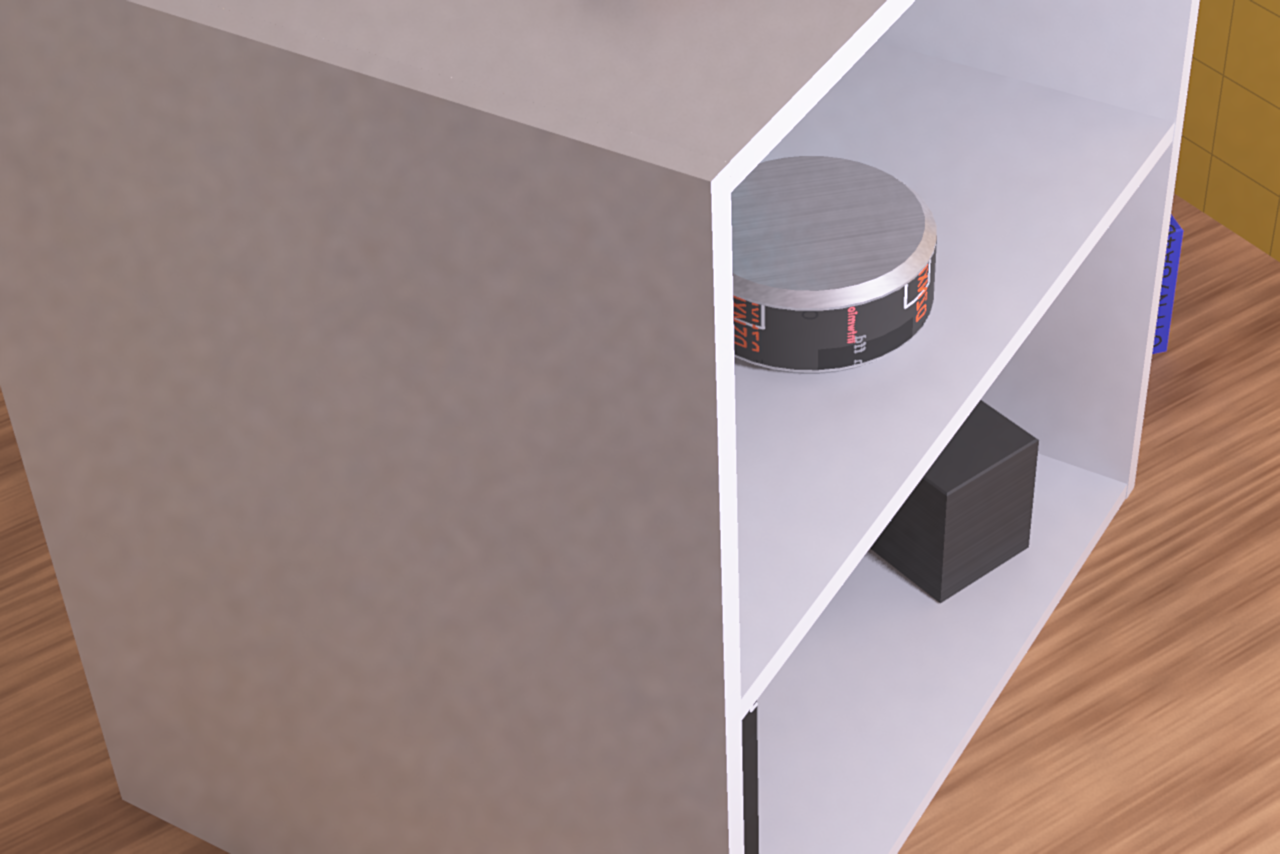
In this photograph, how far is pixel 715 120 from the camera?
0.548m

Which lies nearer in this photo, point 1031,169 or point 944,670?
point 1031,169

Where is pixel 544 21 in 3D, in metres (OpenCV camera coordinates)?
(-0.024, -0.104, 0.586)

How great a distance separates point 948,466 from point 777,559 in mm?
229

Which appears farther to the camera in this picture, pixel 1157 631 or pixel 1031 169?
pixel 1157 631

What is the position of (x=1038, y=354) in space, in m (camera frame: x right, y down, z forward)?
(0.169, -0.031, 0.973)

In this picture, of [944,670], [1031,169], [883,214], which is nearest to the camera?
[883,214]

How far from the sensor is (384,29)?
586mm

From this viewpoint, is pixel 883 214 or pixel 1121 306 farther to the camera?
pixel 1121 306

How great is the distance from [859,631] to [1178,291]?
0.931ft

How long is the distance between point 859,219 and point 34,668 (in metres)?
0.406

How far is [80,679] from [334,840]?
0.582ft

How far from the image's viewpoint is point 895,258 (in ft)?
2.472

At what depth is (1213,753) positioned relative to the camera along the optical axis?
2.907 ft

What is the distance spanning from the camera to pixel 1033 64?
2.910ft

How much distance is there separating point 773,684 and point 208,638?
241mm

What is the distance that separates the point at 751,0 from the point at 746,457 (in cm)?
18.9

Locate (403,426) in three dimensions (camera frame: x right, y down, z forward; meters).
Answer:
(-0.067, 0.000, 0.649)

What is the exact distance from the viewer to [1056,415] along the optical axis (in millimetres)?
988

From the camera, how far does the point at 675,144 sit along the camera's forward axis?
541 mm

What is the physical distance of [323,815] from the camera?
2.664ft

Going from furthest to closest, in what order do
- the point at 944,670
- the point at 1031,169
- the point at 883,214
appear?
1. the point at 944,670
2. the point at 1031,169
3. the point at 883,214

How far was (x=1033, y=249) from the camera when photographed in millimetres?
812
